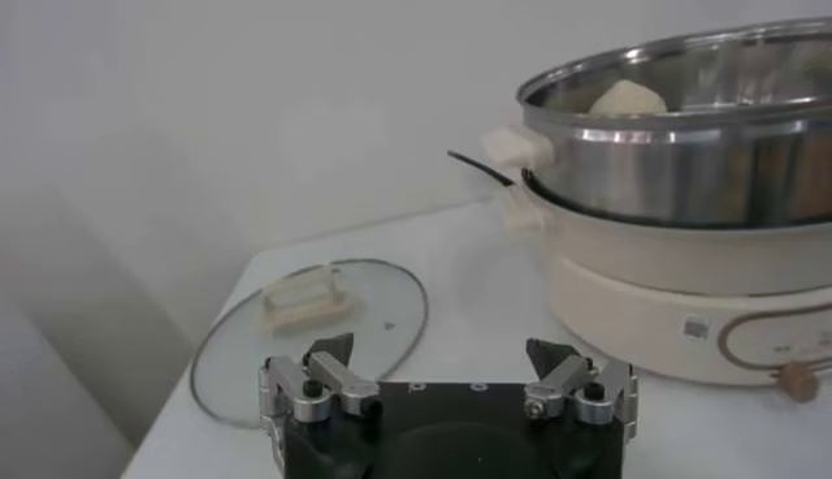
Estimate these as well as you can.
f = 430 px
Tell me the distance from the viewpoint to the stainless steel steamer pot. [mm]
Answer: 235
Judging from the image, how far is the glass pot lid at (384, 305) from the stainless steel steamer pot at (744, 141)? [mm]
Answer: 372
